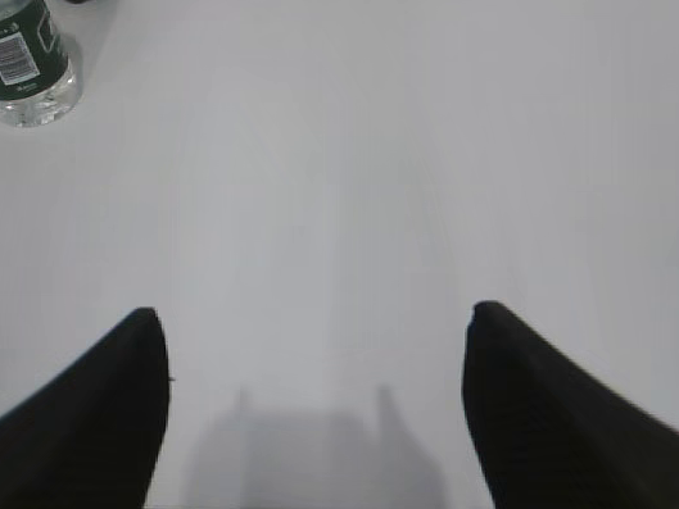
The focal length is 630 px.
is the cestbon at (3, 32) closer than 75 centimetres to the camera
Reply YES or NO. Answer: YES
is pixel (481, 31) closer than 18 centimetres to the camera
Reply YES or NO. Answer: NO
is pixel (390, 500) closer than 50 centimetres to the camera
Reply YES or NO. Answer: YES
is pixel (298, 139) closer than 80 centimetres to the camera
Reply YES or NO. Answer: YES
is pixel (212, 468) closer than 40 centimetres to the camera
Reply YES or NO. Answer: YES
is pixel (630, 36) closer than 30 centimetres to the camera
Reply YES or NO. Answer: NO
